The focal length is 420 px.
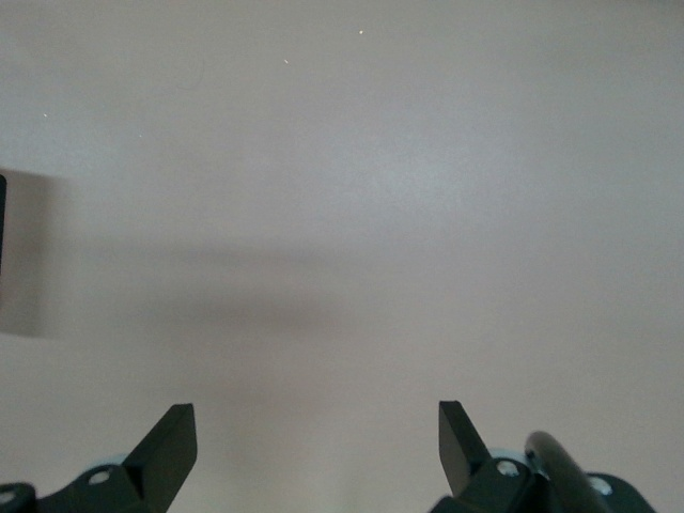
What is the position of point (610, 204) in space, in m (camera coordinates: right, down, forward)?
(0.403, -0.081, 0.621)

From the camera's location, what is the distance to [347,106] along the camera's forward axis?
60.6cm

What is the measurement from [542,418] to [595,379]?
104 millimetres

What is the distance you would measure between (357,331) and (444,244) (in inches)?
7.48

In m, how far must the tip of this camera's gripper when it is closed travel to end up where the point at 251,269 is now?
0.493

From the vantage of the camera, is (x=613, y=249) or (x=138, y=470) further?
(x=613, y=249)

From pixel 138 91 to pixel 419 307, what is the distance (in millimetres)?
531

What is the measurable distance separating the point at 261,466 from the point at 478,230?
1.692 feet

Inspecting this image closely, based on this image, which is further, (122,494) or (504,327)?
(504,327)

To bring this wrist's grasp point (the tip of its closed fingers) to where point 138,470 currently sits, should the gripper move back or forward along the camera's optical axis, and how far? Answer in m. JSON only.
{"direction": "back", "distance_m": 0.050}

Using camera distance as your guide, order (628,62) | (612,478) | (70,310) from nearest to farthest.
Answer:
(612,478)
(628,62)
(70,310)

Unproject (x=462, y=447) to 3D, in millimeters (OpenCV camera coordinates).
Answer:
(34, 54, 117)

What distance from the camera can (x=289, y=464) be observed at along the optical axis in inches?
26.59

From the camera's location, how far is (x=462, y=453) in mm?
117

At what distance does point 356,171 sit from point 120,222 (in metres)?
0.369

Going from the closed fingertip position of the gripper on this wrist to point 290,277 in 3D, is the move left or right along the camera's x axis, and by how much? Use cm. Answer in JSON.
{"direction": "left", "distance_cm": 7.3}

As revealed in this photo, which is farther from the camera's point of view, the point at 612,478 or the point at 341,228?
the point at 341,228

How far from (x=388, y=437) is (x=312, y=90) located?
0.554 m

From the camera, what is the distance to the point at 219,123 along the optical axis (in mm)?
610

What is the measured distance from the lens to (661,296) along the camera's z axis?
638 mm

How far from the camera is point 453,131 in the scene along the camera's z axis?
2.000 ft

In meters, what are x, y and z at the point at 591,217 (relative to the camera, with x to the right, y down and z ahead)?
(0.375, -0.062, 0.623)

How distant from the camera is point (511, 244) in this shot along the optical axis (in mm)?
629

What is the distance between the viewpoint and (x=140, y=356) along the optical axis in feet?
2.149

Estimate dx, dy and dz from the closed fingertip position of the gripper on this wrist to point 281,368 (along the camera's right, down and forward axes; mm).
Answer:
(-89, 115, 491)

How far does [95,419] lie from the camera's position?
0.668 m

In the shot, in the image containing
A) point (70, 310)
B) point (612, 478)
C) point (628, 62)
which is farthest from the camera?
point (70, 310)
